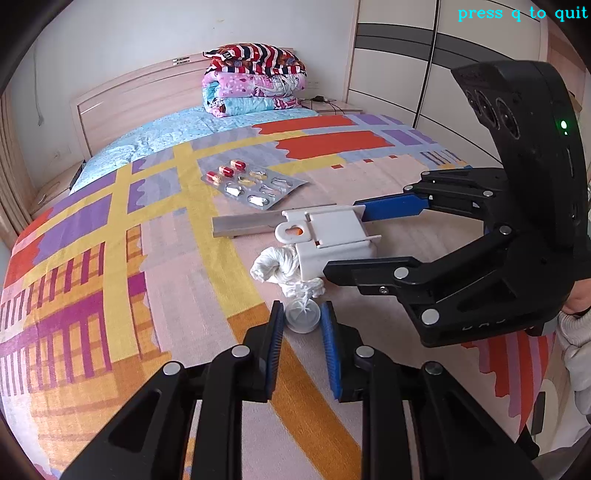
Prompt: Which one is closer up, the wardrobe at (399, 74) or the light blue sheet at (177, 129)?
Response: light blue sheet

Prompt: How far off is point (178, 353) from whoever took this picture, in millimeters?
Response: 107

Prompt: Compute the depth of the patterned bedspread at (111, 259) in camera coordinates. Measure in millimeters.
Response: 139

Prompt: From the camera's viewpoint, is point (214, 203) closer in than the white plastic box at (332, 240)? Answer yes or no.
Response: No

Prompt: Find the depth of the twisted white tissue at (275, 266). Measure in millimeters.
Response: 129

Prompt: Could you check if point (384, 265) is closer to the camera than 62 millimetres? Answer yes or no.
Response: No

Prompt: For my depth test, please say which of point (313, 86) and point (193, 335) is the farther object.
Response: point (313, 86)

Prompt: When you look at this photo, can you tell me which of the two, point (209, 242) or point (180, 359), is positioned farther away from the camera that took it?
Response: point (209, 242)

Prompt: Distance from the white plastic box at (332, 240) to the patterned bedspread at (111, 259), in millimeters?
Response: 178

